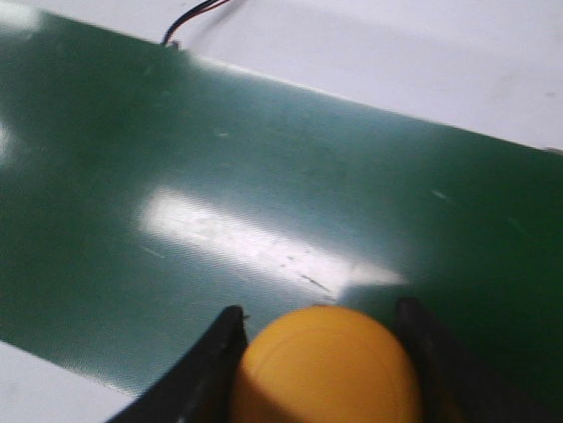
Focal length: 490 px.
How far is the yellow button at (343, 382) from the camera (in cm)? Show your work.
Real size ≈ 3.4 cm
Edge pixels: (235, 382), (416, 382)
Apparent size = 416 - 235 = 181 px
Distance from the camera = focal length × real size / apparent size = 490 × 3.4 / 181 = 9.2 cm
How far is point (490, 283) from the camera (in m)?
0.195
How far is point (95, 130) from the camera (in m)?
0.228
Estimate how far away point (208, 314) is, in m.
0.207
